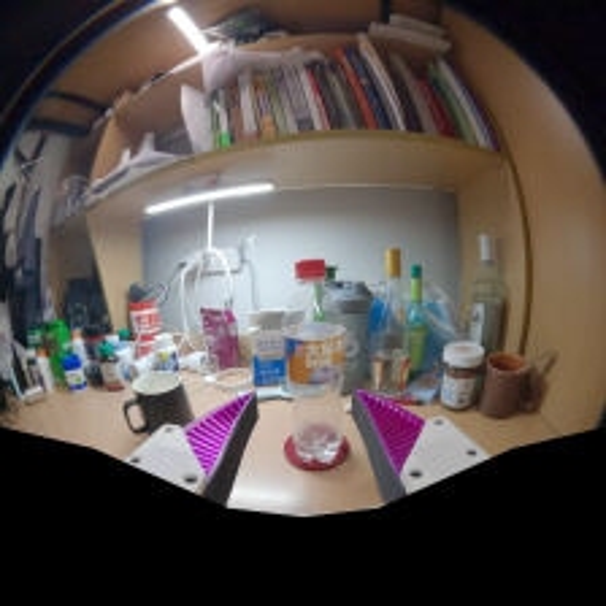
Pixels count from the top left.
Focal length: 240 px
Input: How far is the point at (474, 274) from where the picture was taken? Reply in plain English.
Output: The distance from the camera to the point at (474, 274) is 49.9 centimeters.
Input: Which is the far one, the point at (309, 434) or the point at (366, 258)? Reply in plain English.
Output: Between the point at (309, 434) and the point at (366, 258), the object deeper in the scene is the point at (366, 258).
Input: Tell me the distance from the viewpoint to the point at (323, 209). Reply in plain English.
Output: The depth at the point at (323, 209) is 65.9 centimeters.
